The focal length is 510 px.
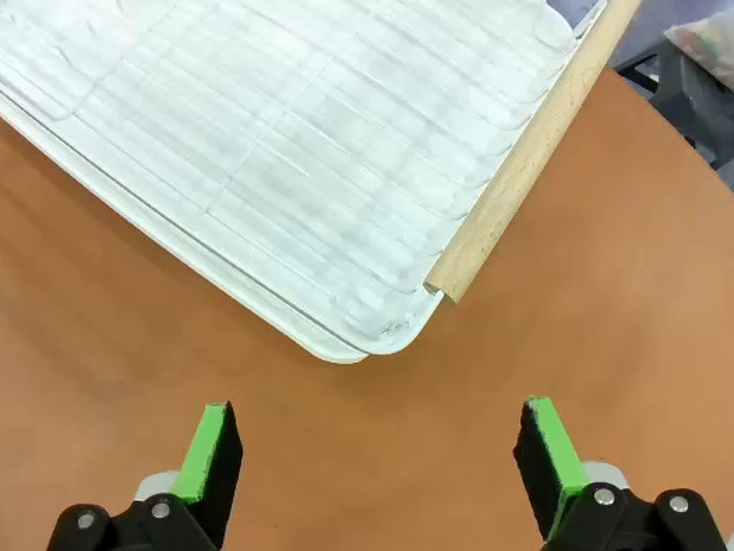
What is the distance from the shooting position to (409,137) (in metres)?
0.330

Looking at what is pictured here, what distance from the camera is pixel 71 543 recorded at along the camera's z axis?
3.08 inches

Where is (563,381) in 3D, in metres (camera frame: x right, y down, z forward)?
(0.135, 0.072, 0.326)

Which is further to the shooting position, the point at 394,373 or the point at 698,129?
the point at 698,129

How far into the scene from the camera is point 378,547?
0.960 ft

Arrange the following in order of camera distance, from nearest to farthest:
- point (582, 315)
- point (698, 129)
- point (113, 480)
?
point (113, 480)
point (582, 315)
point (698, 129)

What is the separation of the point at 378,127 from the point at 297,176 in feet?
0.210

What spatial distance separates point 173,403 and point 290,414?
0.073m

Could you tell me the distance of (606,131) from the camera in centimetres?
36.1

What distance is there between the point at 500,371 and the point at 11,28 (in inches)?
18.05

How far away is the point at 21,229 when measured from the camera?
0.286 meters

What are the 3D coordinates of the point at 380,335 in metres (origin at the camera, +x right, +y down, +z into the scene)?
(0.008, 0.036, 0.302)

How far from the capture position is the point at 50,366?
277mm

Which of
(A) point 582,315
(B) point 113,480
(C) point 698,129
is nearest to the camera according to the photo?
(B) point 113,480

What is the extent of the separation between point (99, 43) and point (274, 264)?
21.6cm

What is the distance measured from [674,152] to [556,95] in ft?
0.843

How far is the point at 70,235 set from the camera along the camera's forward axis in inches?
11.46

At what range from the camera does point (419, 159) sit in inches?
12.94

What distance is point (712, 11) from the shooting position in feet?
4.618

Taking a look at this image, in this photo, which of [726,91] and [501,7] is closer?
[501,7]

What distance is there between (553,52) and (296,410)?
1.046 feet

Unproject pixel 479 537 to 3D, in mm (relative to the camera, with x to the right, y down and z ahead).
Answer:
(75, 176, 303)
